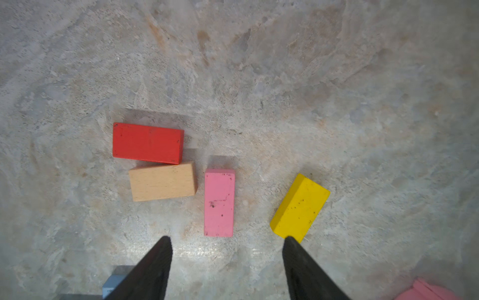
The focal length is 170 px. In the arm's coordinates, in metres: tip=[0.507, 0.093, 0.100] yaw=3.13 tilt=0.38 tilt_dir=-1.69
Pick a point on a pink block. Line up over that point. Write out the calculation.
Pink block: at (218, 178)
Where the gripper would land: (227, 200)
Gap right in the image ≈ -0.008 m
Gap up in the image ≈ 0.020 m
Image right, in the arm's axes = (cos(yaw), sin(yaw)) = (cos(3.13), sin(3.13)) = (-1.000, 0.012)
Image up, in the arm's axes = (-sin(yaw), cos(yaw)) = (-0.012, -1.000)
Move = gap right × image right + gap up × image up = -0.008 × (-1.000, 0.012) + 0.020 × (-0.012, -1.000) = (0.008, -0.020) m
Target = tip + move = (0.507, 0.093) + (0.008, -0.020) = (0.515, 0.073) m
Distance to move = √(0.008² + (-0.020)²) = 0.022 m
Already lined up (within 0.02 m)? 0.022 ≥ 0.02, so no
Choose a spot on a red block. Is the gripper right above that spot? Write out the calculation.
Red block: at (142, 143)
Where the gripper would land: (227, 200)
Gap right in the image ≈ -0.079 m
Gap up in the image ≈ 0.051 m
Image right, in the arm's axes = (cos(yaw), sin(yaw)) = (cos(3.13), sin(3.13)) = (-1.000, 0.012)
Image up, in the arm's axes = (-sin(yaw), cos(yaw)) = (-0.012, -1.000)
Move = gap right × image right + gap up × image up = -0.079 × (-1.000, 0.012) + 0.051 × (-0.012, -1.000) = (0.078, -0.052) m
Target = tip + move = (0.507, 0.093) + (0.078, -0.052) = (0.585, 0.041) m
Distance to move = √(0.078² + (-0.052)²) = 0.094 m
Lined up (within 0.02 m)? 0.094 ≥ 0.02, so no
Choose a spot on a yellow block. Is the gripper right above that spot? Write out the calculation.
Yellow block: at (305, 199)
Where the gripper would land: (227, 200)
Gap right in the image ≈ 0.077 m
Gap up in the image ≈ 0.001 m
Image right, in the arm's axes = (cos(yaw), sin(yaw)) = (cos(3.13), sin(3.13)) = (-1.000, 0.012)
Image up, in the arm's axes = (-sin(yaw), cos(yaw)) = (-0.012, -1.000)
Move = gap right × image right + gap up × image up = 0.077 × (-1.000, 0.012) + 0.001 × (-0.012, -1.000) = (-0.077, 0.000) m
Target = tip + move = (0.507, 0.093) + (-0.077, 0.000) = (0.430, 0.093) m
Distance to move = √((-0.077)² + 0.000²) = 0.077 m
Lined up (within 0.02 m)? 0.077 ≥ 0.02, so no
